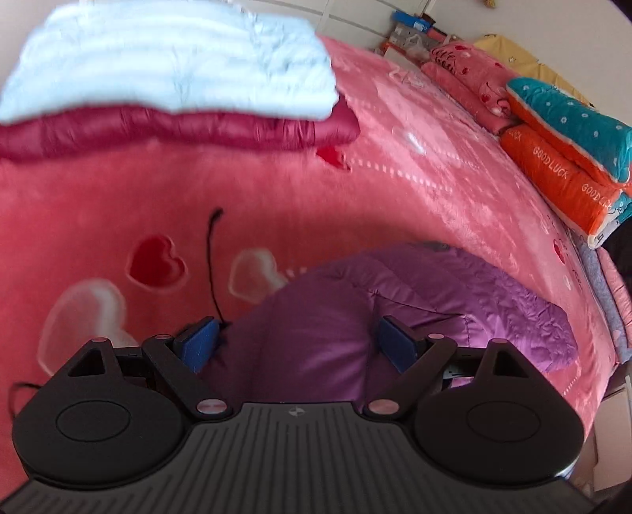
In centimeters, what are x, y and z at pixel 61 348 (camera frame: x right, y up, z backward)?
(-14.5, -5.6, -12.5)

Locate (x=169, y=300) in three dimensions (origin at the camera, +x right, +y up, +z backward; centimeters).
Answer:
(-8.8, -2.9, -17.8)

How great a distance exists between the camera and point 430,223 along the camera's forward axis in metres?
0.361

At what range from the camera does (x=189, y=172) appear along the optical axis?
26.2 cm

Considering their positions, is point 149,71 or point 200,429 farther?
point 149,71

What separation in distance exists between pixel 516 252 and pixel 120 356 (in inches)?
22.75

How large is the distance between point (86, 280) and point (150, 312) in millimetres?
55

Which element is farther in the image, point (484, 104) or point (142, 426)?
point (484, 104)

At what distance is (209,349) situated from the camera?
11.6cm

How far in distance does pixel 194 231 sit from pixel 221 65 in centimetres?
17.4

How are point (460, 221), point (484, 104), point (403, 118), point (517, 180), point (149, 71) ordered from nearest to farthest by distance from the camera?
point (149, 71), point (460, 221), point (403, 118), point (517, 180), point (484, 104)

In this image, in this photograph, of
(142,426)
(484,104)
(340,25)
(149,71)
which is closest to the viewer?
(142,426)

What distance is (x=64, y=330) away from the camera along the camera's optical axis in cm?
13.2

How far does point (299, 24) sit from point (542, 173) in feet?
3.319

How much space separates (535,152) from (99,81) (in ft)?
4.140

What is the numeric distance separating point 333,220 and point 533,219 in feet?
2.093

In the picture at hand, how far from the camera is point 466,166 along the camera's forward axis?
0.545 meters

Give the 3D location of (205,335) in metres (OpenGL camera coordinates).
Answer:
(-0.039, -0.032, -0.111)

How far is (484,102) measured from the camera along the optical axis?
982 mm

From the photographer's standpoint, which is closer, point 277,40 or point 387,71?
point 277,40

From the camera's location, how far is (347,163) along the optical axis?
0.362 m

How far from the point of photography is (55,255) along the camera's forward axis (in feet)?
0.528

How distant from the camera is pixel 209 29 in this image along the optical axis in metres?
0.223
